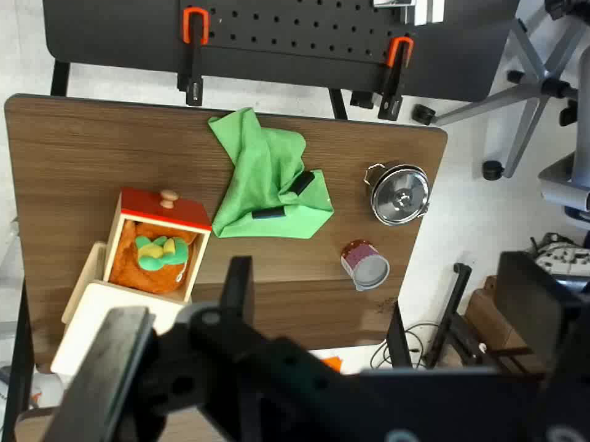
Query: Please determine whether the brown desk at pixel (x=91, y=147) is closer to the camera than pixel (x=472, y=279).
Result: Yes.
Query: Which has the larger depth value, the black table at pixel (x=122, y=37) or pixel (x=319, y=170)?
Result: Pixel (x=319, y=170).
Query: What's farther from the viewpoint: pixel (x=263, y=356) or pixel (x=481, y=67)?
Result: Pixel (x=481, y=67).
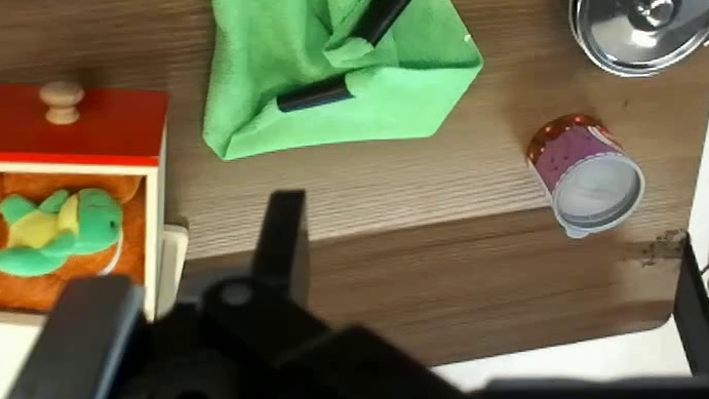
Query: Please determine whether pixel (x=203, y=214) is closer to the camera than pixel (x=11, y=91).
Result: No.
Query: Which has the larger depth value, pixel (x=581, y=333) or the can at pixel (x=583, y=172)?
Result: Pixel (x=581, y=333).
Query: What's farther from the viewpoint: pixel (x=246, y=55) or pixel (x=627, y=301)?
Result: Pixel (x=627, y=301).
